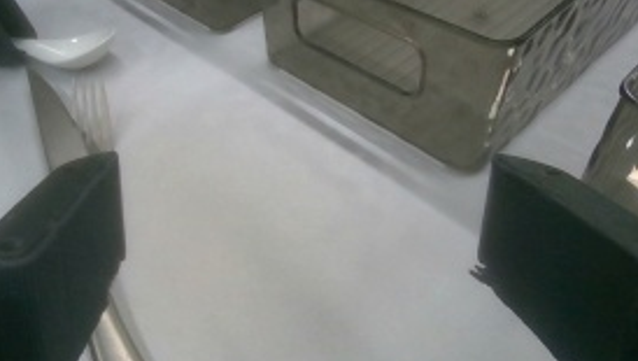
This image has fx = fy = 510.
Pixel 105,78 appears at a camera distance of 0.316 metres.
Pixel 303,133 appears at a camera distance of 0.279 metres.
Pixel 94,126 appears at a camera distance of 0.284 metres.
Pixel 178,213 appears at a camera distance of 0.242 metres.
